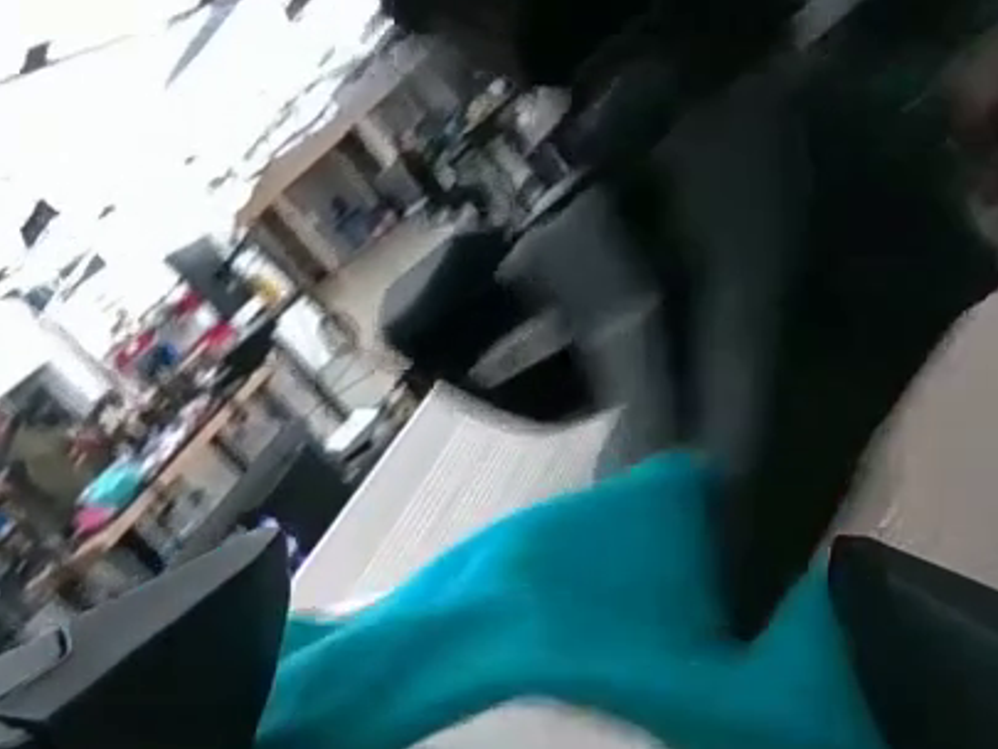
the teal cloth located at (375, 676) lateral position vs fingertips (centimeters; positive means right)	-2.5
